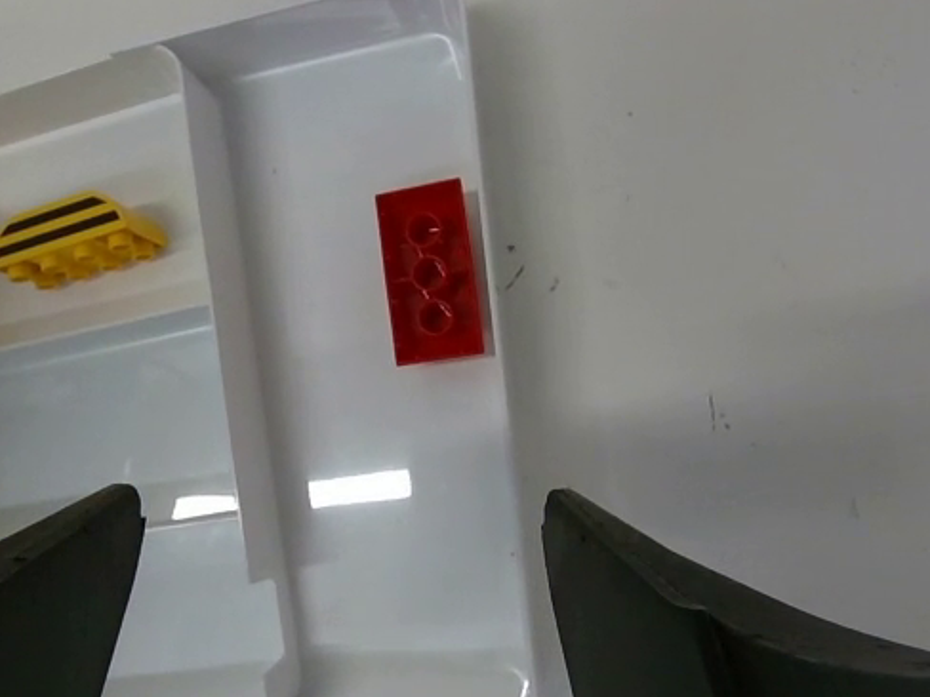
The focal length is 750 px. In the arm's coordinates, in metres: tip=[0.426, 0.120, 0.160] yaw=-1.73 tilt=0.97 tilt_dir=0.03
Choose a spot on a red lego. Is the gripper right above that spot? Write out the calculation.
Red lego: at (424, 225)
Going straight down, the gripper lands at: (455, 487)
Gap right in the picture: about -0.006 m
Gap up in the picture: about 0.093 m
Picture right, in the arm's axes = (cos(yaw), sin(yaw)) = (cos(-1.73), sin(-1.73)) = (-0.159, -0.987)
Picture up, in the arm's axes = (-sin(yaw), cos(yaw)) = (0.987, -0.159)
Move = gap right * picture right + gap up * picture up = -0.006 * (-0.159, -0.987) + 0.093 * (0.987, -0.159) = (0.093, -0.009) m
Target = tip + move = (0.426, 0.120) + (0.093, -0.009) = (0.519, 0.111) m
Length of the move = sqrt(0.093^2 + (-0.009)^2) = 0.093 m
Lined up (within 0.02 m)? 0.093 >= 0.02, so no
